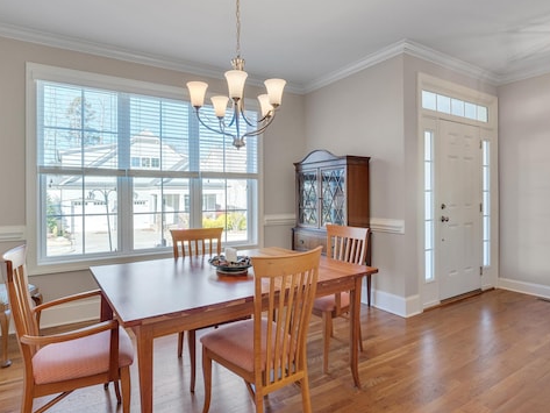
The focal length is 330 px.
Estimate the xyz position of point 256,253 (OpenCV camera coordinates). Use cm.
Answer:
(-16, 38, 271)

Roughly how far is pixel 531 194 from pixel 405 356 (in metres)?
2.92

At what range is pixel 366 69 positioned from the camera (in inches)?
148

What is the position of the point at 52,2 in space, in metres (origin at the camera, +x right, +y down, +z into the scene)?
(-1.74, -1.60, 2.40)

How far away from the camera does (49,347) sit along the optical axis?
1628mm

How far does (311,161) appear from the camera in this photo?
13.5 feet

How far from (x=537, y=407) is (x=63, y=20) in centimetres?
436

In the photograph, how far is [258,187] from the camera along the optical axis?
425 centimetres

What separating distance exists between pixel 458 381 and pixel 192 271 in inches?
75.0

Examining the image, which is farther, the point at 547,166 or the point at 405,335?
the point at 547,166

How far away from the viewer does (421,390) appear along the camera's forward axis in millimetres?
2220

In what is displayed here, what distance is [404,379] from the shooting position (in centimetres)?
233

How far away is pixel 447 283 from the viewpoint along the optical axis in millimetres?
3945

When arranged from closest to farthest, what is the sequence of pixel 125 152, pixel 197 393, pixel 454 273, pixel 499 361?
pixel 197 393
pixel 499 361
pixel 125 152
pixel 454 273

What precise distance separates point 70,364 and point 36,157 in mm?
2226

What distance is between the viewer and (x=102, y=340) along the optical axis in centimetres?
171

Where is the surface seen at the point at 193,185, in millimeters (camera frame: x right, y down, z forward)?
(-960, -247, 3779)

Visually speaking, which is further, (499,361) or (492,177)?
(492,177)

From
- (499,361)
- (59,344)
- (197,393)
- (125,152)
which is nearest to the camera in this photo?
(59,344)

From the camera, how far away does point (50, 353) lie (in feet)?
5.10

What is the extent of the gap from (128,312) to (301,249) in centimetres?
298

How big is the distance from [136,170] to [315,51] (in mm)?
2273

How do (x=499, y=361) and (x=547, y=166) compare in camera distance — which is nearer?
(x=499, y=361)
